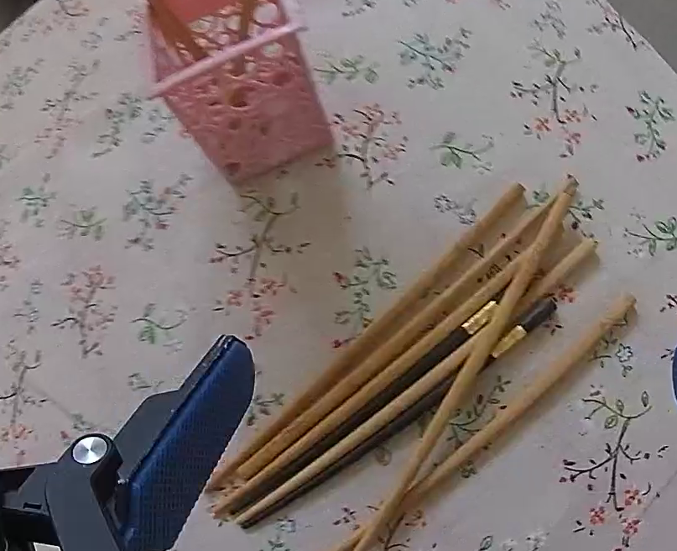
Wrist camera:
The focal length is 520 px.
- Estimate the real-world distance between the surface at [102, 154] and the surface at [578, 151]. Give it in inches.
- The vector from the surface at [102, 154] to the surface at [578, 151] has a length of 12.3 inches.
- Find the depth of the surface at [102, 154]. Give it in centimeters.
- The estimated depth of the surface at [102, 154] from the camera is 33.1 centimeters.
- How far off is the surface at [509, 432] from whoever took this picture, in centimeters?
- The distance between the lens and the surface at [509, 432] is 23.7 centimeters.
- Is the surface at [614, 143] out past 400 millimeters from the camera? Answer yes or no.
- No.
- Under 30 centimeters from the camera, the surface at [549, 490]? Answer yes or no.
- Yes.
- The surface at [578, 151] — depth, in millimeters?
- The z-distance from the camera to the surface at [578, 151] is 269 millimeters.
